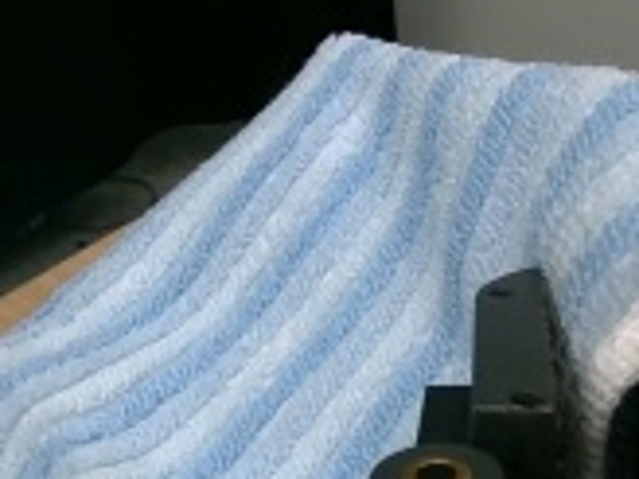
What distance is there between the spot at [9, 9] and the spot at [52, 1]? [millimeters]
roughly 63 mm
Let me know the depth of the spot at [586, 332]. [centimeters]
roughly 9.1 cm
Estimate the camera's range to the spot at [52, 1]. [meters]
roughly 1.405 m
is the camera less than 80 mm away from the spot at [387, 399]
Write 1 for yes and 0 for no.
0
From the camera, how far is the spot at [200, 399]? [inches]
roughly 6.9 in
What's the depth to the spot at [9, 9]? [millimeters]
roughly 1372 mm
